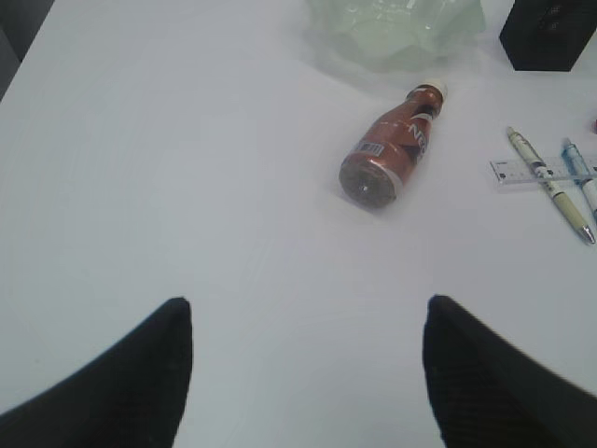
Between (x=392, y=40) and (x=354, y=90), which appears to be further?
(x=392, y=40)

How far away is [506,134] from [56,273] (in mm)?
454

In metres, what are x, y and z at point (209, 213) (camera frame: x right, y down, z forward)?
(-0.081, 0.004, 0.413)

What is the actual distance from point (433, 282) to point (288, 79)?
28.8cm

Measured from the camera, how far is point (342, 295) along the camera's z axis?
370 mm

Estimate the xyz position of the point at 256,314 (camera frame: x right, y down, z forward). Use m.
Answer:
(-0.034, 0.082, 0.358)

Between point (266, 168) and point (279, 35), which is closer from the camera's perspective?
point (266, 168)

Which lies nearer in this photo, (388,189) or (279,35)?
(388,189)

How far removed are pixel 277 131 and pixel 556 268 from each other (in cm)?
29.0

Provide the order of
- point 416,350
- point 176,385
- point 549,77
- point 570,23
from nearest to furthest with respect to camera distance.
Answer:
point 176,385
point 416,350
point 570,23
point 549,77

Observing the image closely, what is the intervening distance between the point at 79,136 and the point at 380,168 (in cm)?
30.0

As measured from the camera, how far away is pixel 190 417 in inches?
12.28

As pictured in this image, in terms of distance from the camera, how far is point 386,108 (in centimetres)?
51.1

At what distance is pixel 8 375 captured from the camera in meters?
0.322

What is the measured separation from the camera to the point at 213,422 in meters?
0.311

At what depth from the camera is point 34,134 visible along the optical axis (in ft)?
1.513

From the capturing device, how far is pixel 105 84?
0.512 m

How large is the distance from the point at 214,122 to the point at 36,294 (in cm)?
23.1

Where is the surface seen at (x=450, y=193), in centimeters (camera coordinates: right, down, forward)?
(14.4, -1.4, 44.0)

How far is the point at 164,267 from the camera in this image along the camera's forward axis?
37.9 centimetres

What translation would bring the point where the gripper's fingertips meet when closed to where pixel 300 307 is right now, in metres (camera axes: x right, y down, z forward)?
(-0.001, 0.046, 0.242)

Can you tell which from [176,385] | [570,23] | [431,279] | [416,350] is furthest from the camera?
[570,23]

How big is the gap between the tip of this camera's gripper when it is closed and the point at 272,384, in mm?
228

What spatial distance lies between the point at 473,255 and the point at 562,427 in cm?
35.4

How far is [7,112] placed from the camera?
47.8 centimetres

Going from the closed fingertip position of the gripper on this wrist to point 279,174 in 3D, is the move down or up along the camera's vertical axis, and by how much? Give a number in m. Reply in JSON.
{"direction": "up", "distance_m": 0.065}

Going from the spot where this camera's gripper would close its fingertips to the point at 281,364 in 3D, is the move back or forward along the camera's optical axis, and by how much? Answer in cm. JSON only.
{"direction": "forward", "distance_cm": 21.5}
